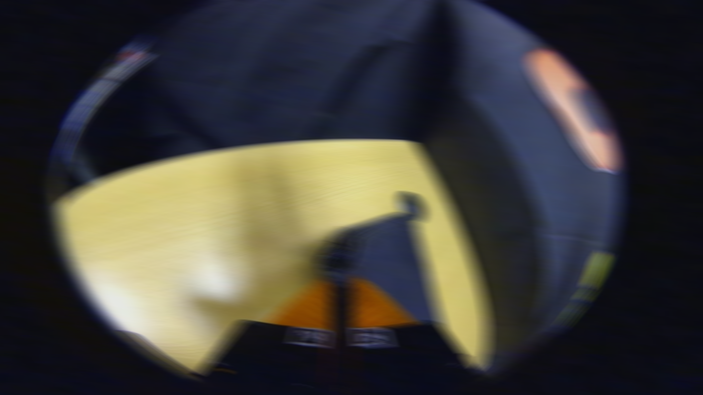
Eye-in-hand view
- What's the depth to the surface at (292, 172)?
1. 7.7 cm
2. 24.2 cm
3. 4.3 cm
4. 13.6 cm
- 2. 24.2 cm
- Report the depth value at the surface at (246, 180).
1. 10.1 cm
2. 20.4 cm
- 2. 20.4 cm
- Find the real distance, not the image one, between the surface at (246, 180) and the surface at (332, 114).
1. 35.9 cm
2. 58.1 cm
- 1. 35.9 cm
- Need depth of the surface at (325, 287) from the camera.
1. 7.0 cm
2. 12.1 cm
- 2. 12.1 cm
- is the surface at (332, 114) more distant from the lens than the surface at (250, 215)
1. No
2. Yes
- 2. Yes
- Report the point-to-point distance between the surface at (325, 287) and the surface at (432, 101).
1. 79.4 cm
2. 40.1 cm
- 2. 40.1 cm
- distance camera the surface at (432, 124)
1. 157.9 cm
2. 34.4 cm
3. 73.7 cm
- 2. 34.4 cm
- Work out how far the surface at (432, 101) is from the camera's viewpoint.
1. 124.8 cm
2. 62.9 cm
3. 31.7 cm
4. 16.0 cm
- 3. 31.7 cm
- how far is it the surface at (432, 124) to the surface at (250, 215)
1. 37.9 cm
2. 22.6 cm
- 1. 37.9 cm
